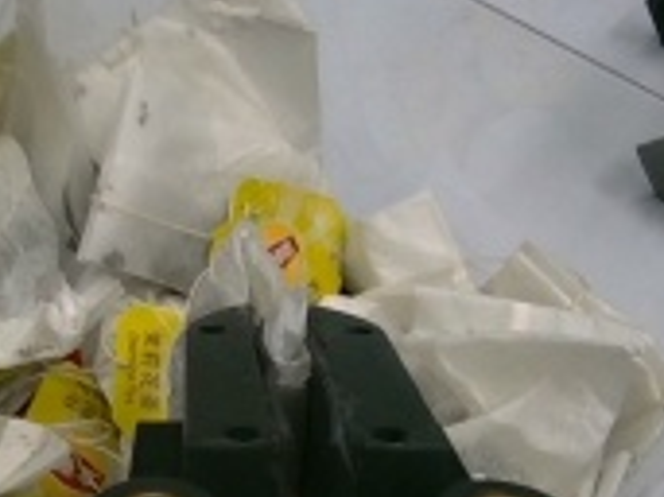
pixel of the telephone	not in view
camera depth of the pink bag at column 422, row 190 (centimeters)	not visible
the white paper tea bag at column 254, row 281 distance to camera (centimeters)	12.2
